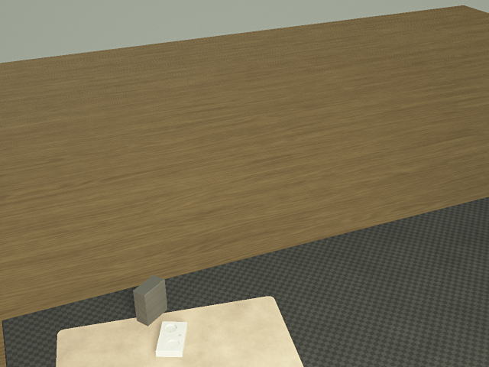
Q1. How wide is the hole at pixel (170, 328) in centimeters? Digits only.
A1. 2

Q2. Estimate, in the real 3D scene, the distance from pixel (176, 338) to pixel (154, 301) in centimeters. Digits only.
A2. 8

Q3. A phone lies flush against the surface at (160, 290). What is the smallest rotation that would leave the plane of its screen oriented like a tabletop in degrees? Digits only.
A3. 90

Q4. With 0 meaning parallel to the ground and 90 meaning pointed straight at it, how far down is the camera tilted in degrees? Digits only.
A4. 29

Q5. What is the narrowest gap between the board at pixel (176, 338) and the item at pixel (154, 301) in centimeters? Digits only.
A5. 2

